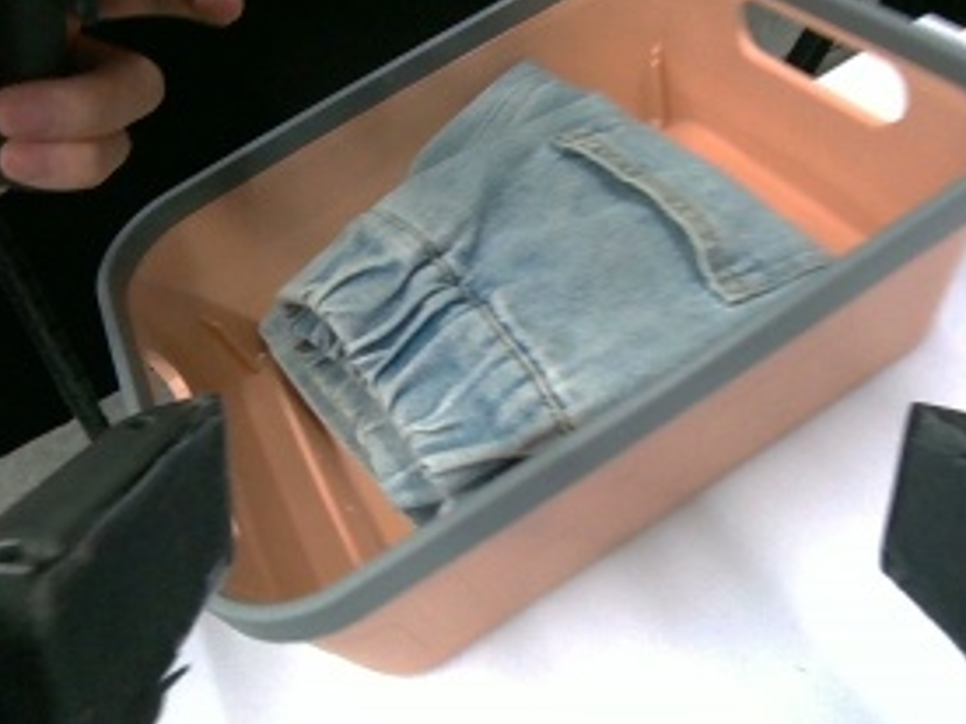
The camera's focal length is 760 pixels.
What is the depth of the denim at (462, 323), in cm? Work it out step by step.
Physical size ≈ 15.6 cm
Edge pixels: (330, 425), (688, 150)
Size in the image = √((688 − 330)² + (425 − 150)²) = 451 px
Depth = focal length × physical size ÷ size in the image = 760 × 15.6 ÷ 451 = 26.3 cm
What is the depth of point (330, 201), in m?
0.32
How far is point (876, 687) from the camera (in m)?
0.21
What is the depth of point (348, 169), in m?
0.31
